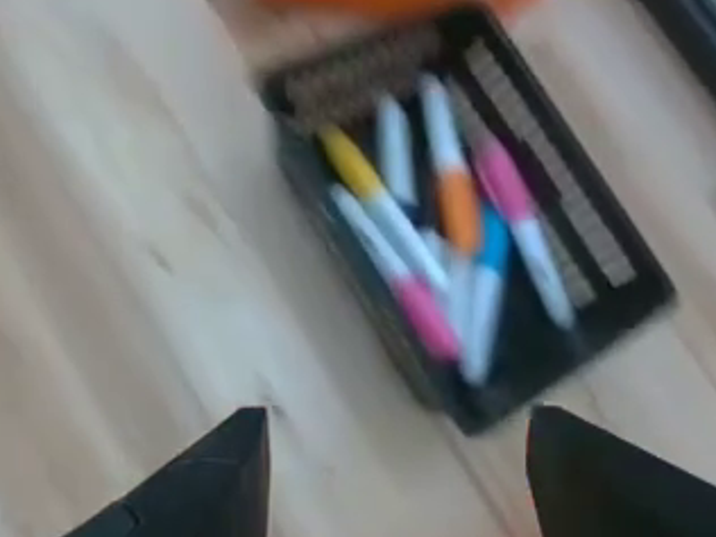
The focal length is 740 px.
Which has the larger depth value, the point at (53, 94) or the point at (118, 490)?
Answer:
The point at (53, 94).
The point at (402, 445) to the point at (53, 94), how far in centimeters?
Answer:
About 20.4 cm.
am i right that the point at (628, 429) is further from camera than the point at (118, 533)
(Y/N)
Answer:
Y.
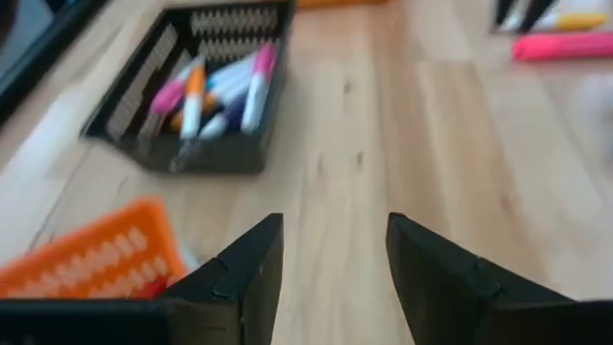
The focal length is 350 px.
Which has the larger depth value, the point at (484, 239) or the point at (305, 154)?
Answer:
The point at (305, 154).
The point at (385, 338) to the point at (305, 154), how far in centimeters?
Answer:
About 12.5 cm.
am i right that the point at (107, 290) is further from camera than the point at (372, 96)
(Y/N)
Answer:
N.
